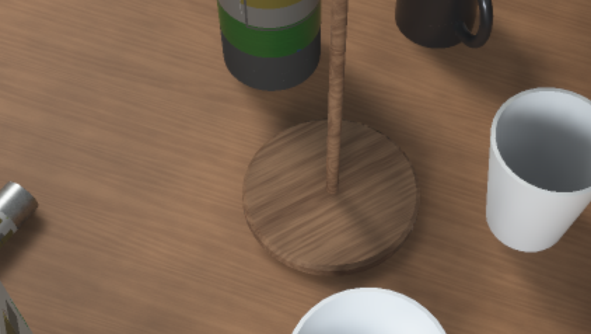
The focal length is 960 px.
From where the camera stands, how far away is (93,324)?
64.8 centimetres

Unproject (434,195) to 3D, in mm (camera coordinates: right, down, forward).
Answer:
(102, 21, 698)

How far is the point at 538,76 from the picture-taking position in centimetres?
75.7

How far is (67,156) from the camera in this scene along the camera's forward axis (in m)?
0.72

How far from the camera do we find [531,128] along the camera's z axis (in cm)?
65.4

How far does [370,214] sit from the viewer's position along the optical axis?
0.68m

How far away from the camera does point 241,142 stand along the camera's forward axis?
72.5 cm

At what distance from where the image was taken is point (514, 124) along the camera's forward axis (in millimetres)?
644

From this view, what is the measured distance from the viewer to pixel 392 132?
729 mm

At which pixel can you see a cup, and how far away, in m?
[549, 159], 0.674 m
